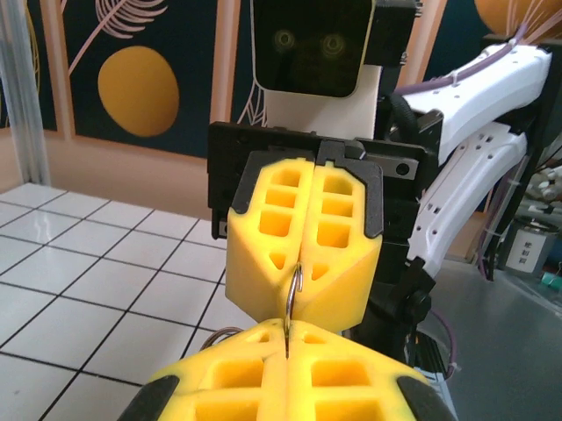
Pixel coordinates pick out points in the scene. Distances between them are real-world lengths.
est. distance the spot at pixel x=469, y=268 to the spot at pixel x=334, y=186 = 698 mm
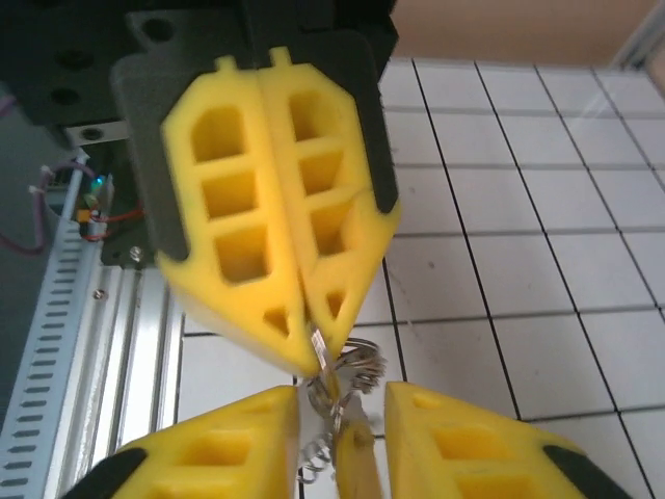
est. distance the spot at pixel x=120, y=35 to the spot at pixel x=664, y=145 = 731 mm
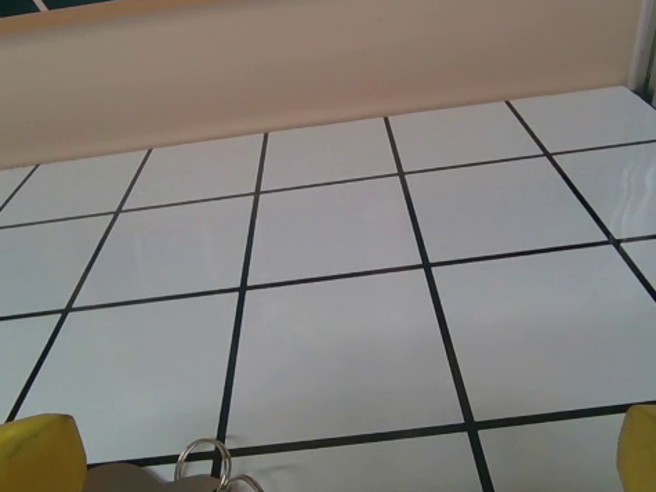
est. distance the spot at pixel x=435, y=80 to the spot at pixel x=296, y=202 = 201 mm
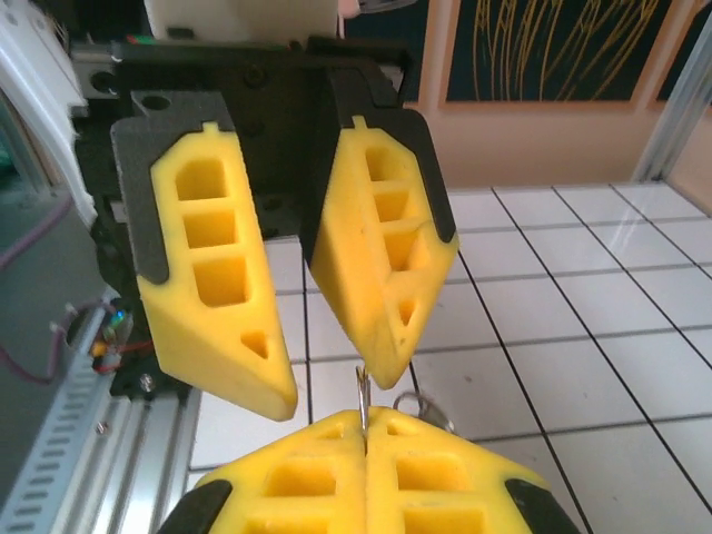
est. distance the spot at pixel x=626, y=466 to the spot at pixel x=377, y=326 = 364 mm
